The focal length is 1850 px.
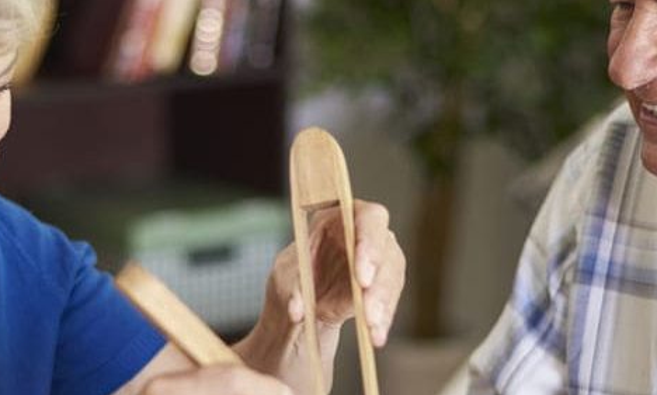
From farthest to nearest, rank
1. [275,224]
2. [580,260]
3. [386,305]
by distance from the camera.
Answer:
[275,224], [580,260], [386,305]

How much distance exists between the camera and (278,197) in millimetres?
4098

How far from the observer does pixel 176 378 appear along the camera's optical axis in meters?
1.31

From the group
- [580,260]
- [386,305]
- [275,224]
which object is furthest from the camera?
[275,224]

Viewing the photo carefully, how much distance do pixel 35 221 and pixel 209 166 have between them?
2.26 m

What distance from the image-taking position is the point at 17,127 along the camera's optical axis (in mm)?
4072

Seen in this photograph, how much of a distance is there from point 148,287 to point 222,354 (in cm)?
11

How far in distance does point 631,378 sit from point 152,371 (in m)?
0.51

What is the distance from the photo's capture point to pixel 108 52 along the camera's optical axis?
383cm

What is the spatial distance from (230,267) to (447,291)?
91 centimetres

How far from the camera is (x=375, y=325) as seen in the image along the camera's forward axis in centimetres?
159

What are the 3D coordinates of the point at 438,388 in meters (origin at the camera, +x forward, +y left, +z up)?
(4.31, -0.26, -0.45)

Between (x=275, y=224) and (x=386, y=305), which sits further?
(x=275, y=224)

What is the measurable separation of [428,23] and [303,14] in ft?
0.98

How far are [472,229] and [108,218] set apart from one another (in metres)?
1.16

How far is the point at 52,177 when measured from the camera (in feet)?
13.6

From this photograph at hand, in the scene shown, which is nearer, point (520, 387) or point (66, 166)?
point (520, 387)

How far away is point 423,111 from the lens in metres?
4.48

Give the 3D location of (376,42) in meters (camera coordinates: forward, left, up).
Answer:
(4.18, -0.11, 0.34)

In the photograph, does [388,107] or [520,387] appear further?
[388,107]

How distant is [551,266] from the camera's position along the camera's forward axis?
6.78ft

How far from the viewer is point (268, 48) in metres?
4.01

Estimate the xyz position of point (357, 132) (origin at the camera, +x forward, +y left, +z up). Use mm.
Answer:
(4568, -70, 158)
